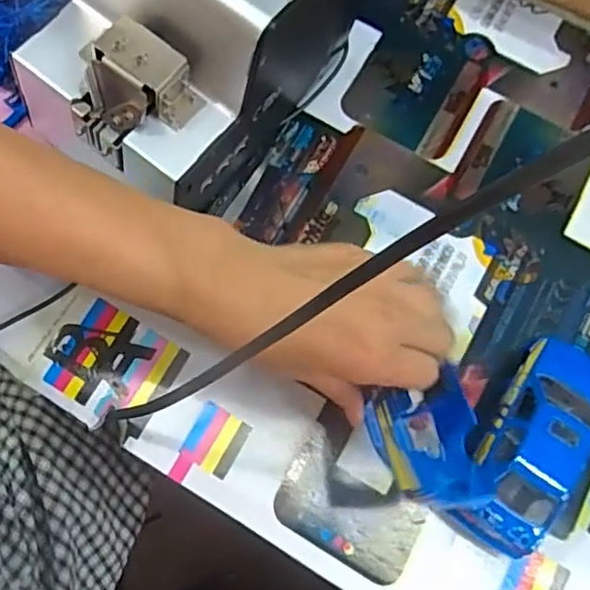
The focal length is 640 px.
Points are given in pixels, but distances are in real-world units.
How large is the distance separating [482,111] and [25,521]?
448 mm

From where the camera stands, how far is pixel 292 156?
44.5 centimetres

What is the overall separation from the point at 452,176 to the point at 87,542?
14.92 inches

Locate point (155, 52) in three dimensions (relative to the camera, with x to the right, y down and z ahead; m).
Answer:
(-0.074, -0.125, 0.322)

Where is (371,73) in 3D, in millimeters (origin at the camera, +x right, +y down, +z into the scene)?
(50, -160, 481)

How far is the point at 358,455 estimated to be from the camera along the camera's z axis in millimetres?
386

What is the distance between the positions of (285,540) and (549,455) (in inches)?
5.96

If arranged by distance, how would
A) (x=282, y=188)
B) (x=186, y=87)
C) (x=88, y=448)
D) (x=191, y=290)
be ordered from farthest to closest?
(x=88, y=448)
(x=282, y=188)
(x=186, y=87)
(x=191, y=290)

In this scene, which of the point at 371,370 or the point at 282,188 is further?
the point at 282,188

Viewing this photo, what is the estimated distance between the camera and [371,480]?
388mm

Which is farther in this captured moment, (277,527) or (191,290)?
(277,527)

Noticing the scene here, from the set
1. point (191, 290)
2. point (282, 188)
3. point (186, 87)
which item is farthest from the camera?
point (282, 188)

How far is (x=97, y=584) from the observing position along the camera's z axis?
48.2 centimetres

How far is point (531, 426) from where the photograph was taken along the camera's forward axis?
381 millimetres

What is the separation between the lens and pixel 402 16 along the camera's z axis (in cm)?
50.3

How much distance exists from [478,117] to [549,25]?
0.107 metres

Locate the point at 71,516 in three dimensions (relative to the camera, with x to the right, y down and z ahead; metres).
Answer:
(-0.168, 0.165, 0.449)

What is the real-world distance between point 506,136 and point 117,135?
283mm

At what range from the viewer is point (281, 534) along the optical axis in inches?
14.52

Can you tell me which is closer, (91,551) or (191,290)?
(191,290)

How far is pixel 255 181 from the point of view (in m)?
0.434

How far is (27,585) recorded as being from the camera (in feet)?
1.386

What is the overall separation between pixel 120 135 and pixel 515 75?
31.0 cm
